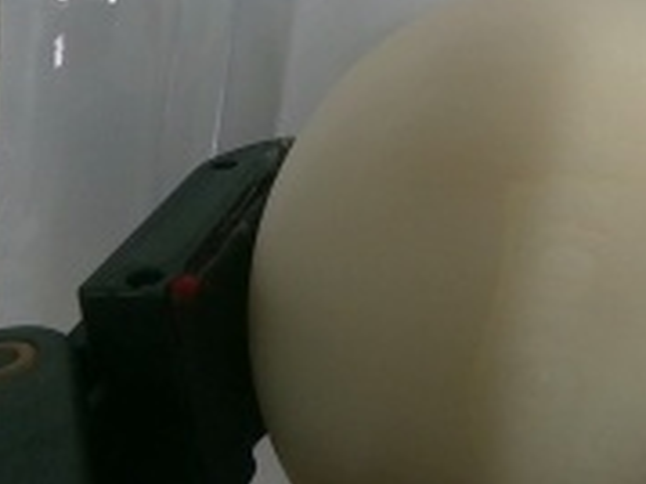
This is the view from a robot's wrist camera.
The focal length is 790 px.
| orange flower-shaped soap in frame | N |
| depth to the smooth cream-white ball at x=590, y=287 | 6.5 centimeters |
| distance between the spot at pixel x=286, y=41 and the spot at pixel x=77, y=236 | 4.5 centimeters |
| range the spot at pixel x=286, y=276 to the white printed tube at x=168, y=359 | Not in frame |
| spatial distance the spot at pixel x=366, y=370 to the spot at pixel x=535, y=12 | 3.6 centimeters |
